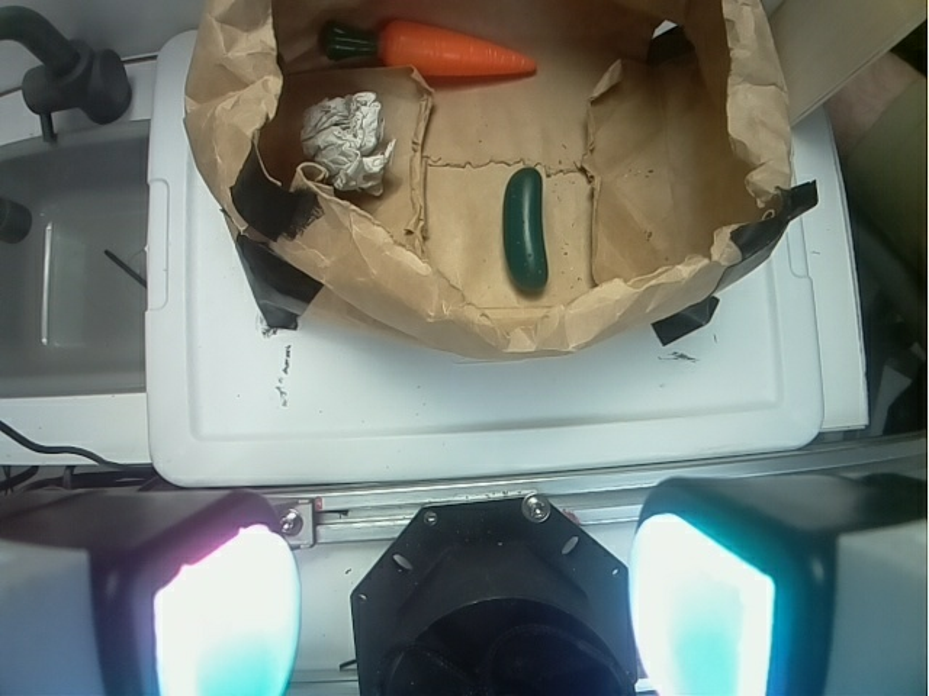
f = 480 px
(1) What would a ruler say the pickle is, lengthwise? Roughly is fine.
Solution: 72mm.
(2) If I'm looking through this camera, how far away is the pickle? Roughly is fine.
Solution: 269mm.
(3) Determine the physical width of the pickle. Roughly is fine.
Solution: 24mm.
